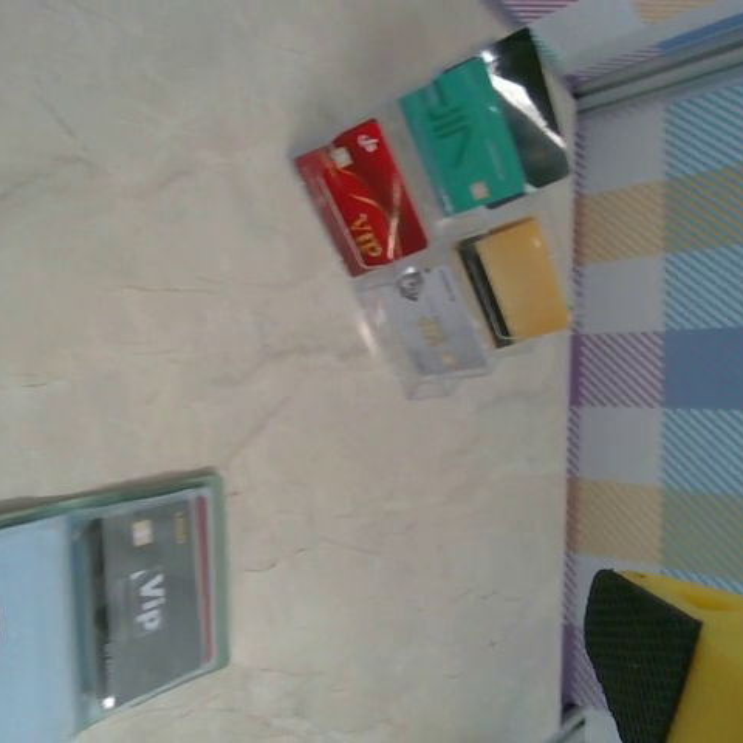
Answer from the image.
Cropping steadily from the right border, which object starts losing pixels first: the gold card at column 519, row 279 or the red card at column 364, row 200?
the gold card

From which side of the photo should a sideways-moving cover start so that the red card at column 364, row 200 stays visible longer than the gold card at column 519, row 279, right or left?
right

